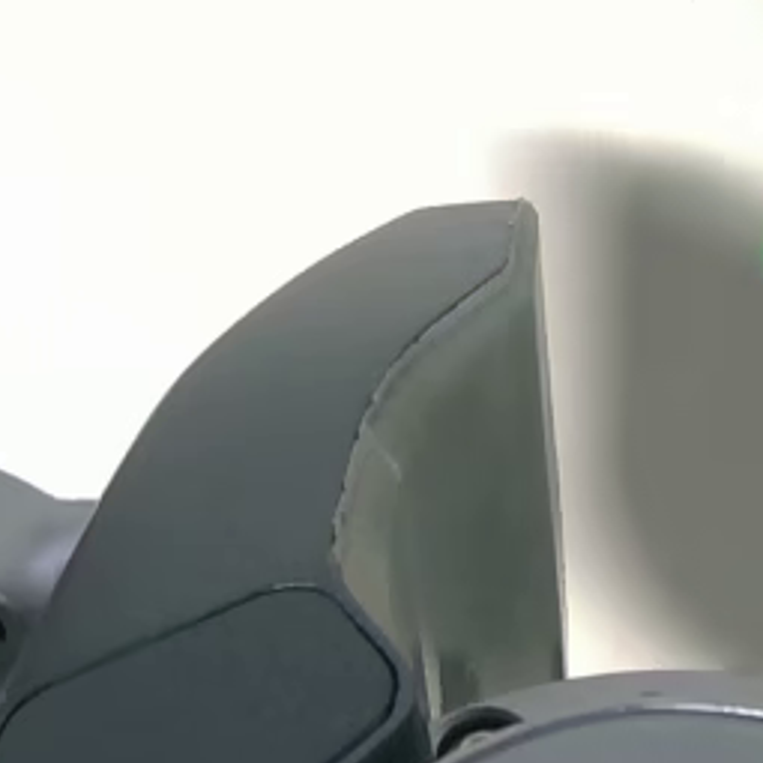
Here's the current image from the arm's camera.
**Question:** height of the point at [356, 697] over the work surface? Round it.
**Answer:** About 12 centimeters

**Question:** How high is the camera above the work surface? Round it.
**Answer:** About 17 centimeters

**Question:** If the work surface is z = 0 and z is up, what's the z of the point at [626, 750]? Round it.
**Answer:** About 12 centimeters

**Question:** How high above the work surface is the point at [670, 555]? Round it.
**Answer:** About 0 centimeters

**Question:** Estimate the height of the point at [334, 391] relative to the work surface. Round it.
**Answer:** About 10 centimeters

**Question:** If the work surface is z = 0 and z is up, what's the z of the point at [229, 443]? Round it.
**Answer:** About 11 centimeters

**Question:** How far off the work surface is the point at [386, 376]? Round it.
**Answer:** About 10 centimeters

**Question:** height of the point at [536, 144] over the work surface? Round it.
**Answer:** About 0 centimeters

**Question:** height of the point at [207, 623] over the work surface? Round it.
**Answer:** About 12 centimeters

